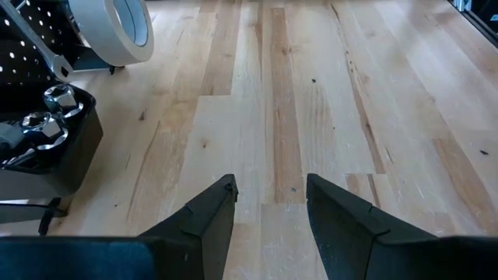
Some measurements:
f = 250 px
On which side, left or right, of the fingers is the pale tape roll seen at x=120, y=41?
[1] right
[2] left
2
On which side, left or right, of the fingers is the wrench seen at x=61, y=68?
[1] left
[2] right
1
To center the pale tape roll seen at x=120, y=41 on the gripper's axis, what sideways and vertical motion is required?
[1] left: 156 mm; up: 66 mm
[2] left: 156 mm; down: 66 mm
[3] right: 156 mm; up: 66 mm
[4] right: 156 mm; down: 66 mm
1
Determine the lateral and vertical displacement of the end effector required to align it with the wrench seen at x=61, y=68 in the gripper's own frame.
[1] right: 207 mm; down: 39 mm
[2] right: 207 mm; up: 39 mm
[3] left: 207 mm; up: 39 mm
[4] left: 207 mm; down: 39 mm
3
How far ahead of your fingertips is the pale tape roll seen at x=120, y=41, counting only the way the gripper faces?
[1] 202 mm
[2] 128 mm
1
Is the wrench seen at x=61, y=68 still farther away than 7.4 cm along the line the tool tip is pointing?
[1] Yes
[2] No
1
